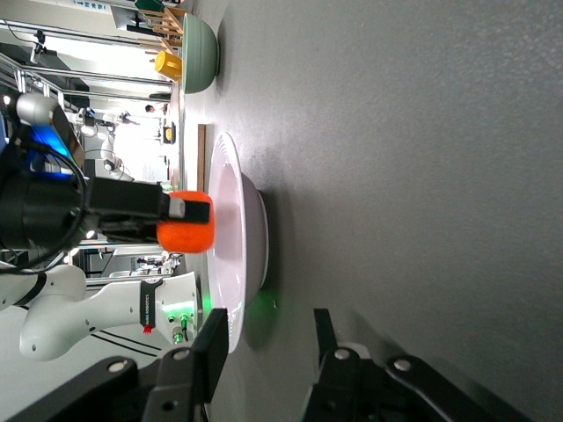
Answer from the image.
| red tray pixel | Red tray not visible. |
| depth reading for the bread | Not in the image. |
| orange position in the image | x=186, y=233 |
